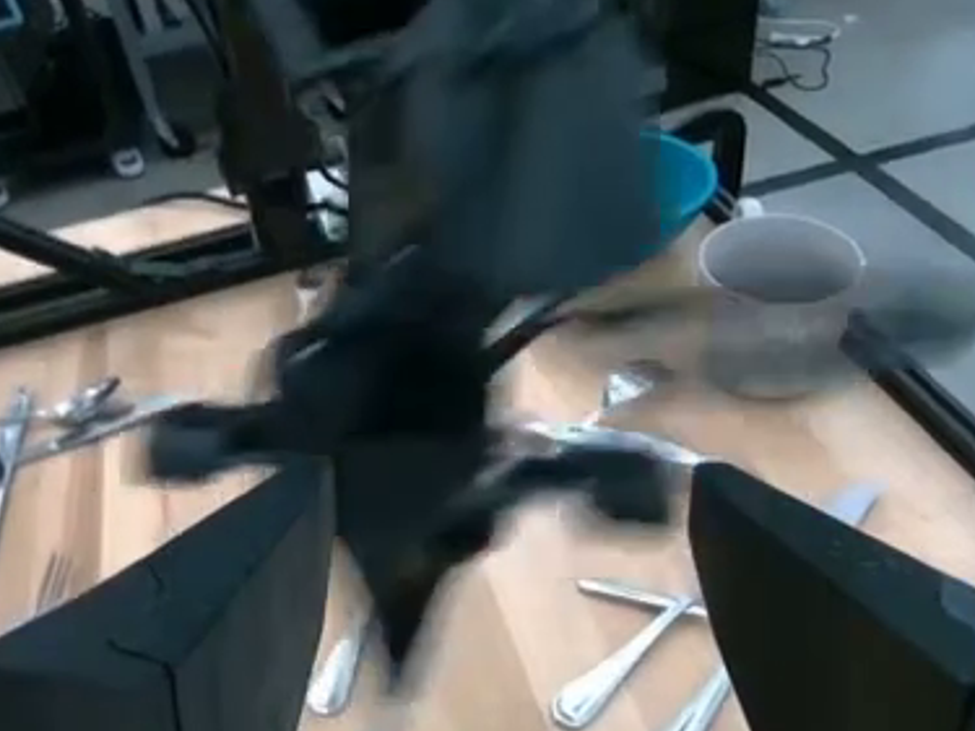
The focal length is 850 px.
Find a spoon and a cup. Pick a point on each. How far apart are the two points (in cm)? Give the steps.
Spoon: at (81, 407), depth ≈ 65.7 cm
Cup: at (781, 264), depth ≈ 58.7 cm
Gap across the image ≈ 52.8 cm
Depth gap = 65.7 - 58.7 = 7.0 cm
Total distance = √(gap across the image² + depth gap²) = √(52.8² + 7.0²) = 53.3 cm
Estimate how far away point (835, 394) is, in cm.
57.7
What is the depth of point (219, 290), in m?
0.764
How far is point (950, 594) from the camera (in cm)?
7.1
